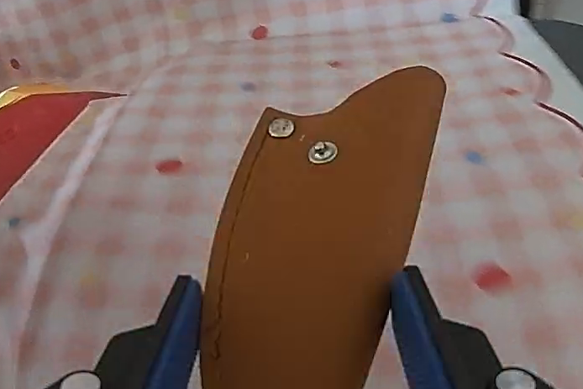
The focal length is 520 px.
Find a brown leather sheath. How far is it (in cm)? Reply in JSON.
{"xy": [311, 234], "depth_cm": 12.9}
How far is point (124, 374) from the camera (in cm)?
8.0
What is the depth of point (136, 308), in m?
0.205
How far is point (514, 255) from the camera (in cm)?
20.8
